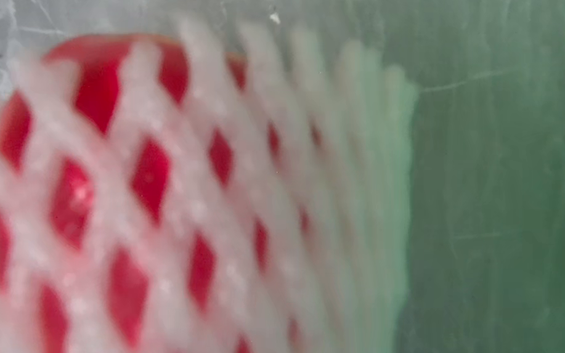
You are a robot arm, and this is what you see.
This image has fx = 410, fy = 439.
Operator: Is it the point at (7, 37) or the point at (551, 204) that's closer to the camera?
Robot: point at (7, 37)
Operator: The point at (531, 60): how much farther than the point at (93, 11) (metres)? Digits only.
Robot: 0.026
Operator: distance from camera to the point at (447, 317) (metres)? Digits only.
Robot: 0.128
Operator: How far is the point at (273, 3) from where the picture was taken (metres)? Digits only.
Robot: 0.114
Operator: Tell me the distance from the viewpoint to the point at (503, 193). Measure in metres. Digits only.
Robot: 0.130
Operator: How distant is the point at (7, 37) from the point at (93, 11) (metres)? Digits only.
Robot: 0.023
